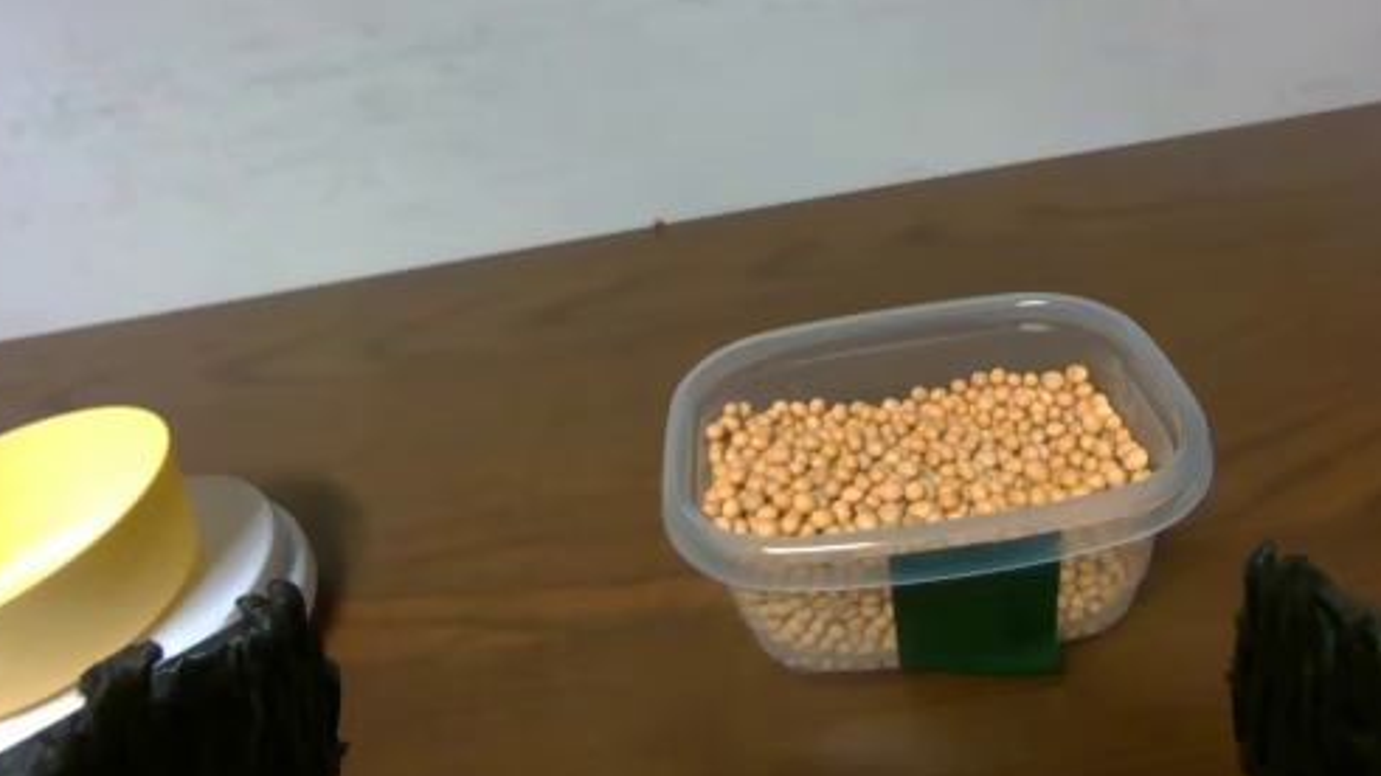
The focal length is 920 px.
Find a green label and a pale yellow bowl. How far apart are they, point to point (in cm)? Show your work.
Green label: pixel (977, 619), depth ≈ 26.1 cm
Pale yellow bowl: pixel (32, 541), depth ≈ 33.9 cm
Difference across the image ≈ 33.5 cm
Depth difference = 33.9 - 26.1 = 7.8 cm
Straight-line distance = sqrt(difference across the image^2 + depth difference^2) = sqrt(33.5^2 + 7.8^2) = 34.4 cm
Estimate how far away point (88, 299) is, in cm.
63.2
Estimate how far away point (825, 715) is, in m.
0.280
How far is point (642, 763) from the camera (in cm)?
27.7
